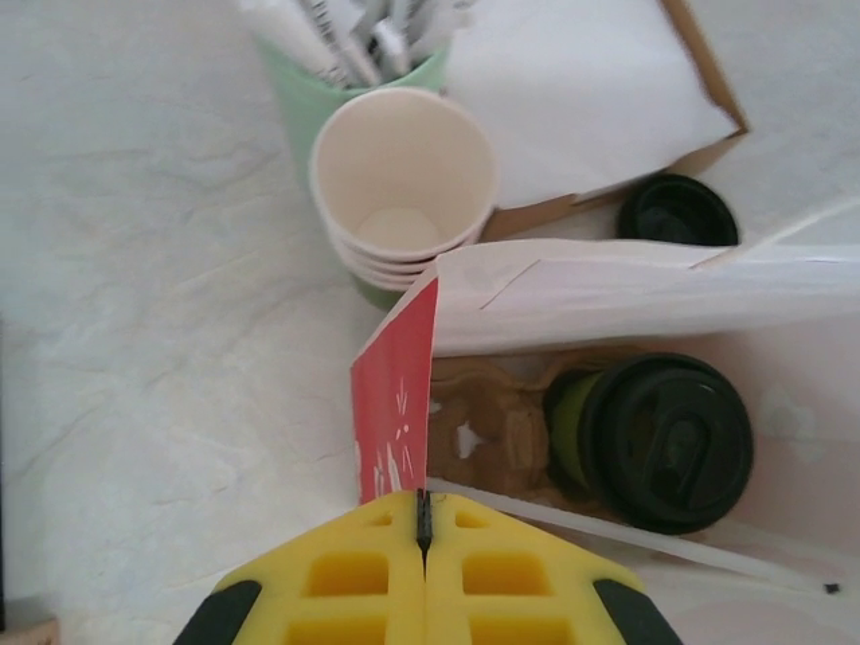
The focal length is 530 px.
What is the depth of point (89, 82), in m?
0.417
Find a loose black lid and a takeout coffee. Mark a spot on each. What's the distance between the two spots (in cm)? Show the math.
Loose black lid: pixel (679, 210), depth: about 40.5 cm
Takeout coffee: pixel (665, 441), depth: about 24.7 cm
Offset in the image plane: about 16.6 cm
Depth offset = 40.5 - 24.7 = 15.8 cm
Distance = sqrt(offset in the image plane^2 + depth offset^2) = sqrt(16.6^2 + 15.8^2) = 22.9 cm
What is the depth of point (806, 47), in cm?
47.6
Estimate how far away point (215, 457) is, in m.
0.360
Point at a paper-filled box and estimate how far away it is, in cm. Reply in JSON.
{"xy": [591, 94], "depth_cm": 40.0}
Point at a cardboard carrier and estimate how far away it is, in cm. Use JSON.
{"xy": [491, 436], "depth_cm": 32.9}
